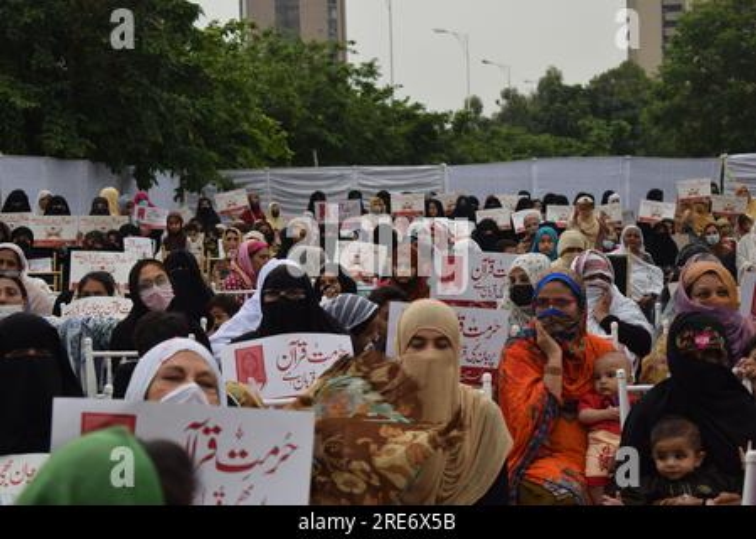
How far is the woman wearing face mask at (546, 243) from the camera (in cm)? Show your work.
Endpoints: (550, 225), (550, 261)
Actual size ≈ 28.0 cm
Size in the image = 261 − 225 = 36 px
Focal length ≈ 1920 px
Depth = focal length × actual size / size in the image = 1920 × 28.0 / 36 = 1493.3 cm
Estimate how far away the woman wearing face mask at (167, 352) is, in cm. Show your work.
Endpoints: (124, 395), (226, 398)
Actual size ≈ 28.5 cm
Size in the image = √((226 − 124)² + (398 − 395)²) = 102 px
Depth = focal length × actual size / size in the image = 1920 × 28.5 / 102 = 536.5 cm
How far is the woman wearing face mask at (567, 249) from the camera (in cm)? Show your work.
Endpoints: (576, 229), (564, 269)
Actual size ≈ 28.8 cm
Size in the image = √((576 − 564)² + (269 − 229)²) = 42 px
Depth = focal length × actual size / size in the image = 1920 × 28.8 / 42 = 1316.6 cm
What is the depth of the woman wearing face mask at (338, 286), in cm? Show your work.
Endpoints: (315, 292), (355, 281)
Actual size ≈ 26.8 cm
Size in the image = √((355 − 315)² + (292 − 281)²) = 41 px
Depth = focal length × actual size / size in the image = 1920 × 26.8 / 41 = 1255.0 cm
